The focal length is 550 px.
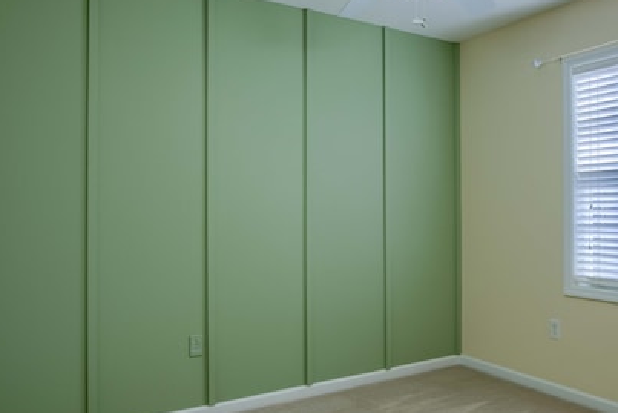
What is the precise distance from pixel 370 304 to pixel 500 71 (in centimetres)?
198

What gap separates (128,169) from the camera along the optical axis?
322 centimetres

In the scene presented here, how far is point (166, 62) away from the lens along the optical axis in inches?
131

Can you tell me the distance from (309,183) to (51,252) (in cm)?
157

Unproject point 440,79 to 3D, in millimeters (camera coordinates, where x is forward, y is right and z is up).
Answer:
(4348, 1064, 1025)

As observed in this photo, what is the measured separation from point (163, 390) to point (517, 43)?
3.27 meters

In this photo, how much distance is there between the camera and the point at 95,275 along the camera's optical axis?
123 inches

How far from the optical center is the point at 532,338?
3708 mm

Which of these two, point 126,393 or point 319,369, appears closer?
point 126,393

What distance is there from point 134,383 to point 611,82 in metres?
3.31

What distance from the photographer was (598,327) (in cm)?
325

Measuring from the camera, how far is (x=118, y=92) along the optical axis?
3208 millimetres

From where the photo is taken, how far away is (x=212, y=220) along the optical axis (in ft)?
11.3

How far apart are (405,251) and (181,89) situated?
1.97 m

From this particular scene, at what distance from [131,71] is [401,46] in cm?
198

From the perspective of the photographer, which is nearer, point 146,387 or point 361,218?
point 146,387

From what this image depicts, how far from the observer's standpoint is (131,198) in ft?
10.6

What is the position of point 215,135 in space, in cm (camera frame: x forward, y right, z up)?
(346, -56, 43)

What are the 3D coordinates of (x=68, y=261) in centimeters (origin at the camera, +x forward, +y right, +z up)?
(307, -125, -29)

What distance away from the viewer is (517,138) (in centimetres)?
383

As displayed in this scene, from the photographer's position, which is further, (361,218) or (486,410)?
(361,218)
